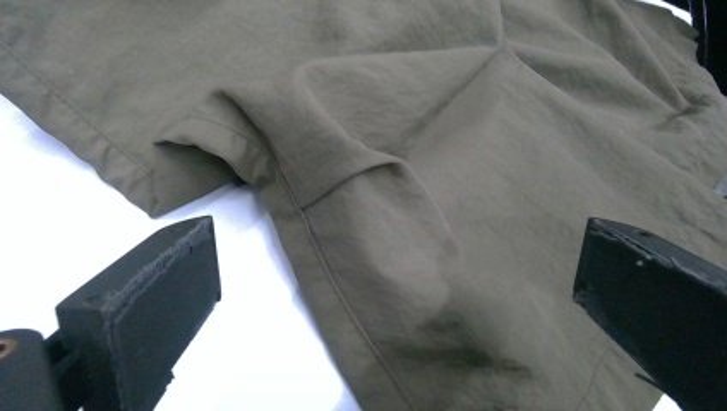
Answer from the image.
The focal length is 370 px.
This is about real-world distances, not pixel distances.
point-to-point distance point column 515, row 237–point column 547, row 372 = 5.7 cm
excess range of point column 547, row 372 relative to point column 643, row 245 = 6.5 cm
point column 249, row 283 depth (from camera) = 13.1 cm
